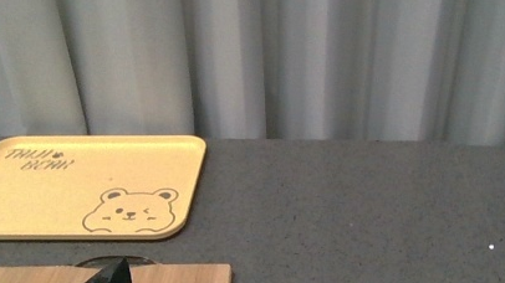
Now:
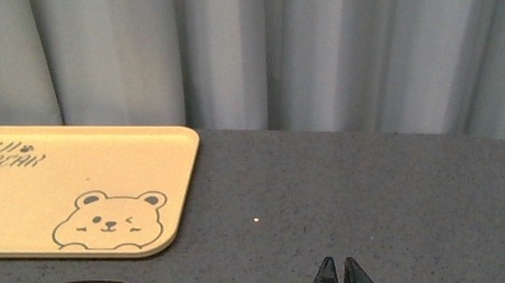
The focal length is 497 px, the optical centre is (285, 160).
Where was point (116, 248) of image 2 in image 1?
[136, 232]
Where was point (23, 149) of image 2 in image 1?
[54, 155]
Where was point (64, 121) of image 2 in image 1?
[88, 131]
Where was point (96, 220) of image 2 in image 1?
[118, 211]
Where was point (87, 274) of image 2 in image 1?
[112, 253]
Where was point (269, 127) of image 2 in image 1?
[267, 136]
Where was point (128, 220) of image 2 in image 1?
[145, 211]
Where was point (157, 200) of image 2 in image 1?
[169, 195]
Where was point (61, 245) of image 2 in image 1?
[90, 230]
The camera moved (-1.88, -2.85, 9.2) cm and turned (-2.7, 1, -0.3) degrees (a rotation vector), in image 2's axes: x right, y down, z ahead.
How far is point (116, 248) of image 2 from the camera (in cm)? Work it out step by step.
Same point in image 1: (136, 232)
Lens distortion: small
With the camera's turn undone = (136, 232) rotated by (2.7, -1, 0.3) degrees = (127, 208)
Shift in y = 208 - 248 = -40 px
Pixels from centre = 208 - 160 = 48 px
Depth = (focal length * move down - pixels from centre * move ahead) / shift = (497 * (-2.85) - 48 * 9.2) / (-40) = (-1416.45 - 441.6) / (-40) = -1858.05 / (-40) = 46.5 cm
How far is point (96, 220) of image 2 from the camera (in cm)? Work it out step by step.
Same point in image 1: (118, 211)
Lens distortion: small
With the camera's turn undone = (118, 211) rotated by (2.7, -1, 0.3) degrees = (109, 187)
Shift in y = 187 - 220 = -33 px
Pixels from centre = 187 - 160 = 27 px
Depth = (focal length * move down - pixels from centre * move ahead) / shift = (497 * (-2.85) - 27 * 9.2) / (-33) = (-1416.45 - 248.4) / (-33) = -1664.85 / (-33) = 50.4 cm
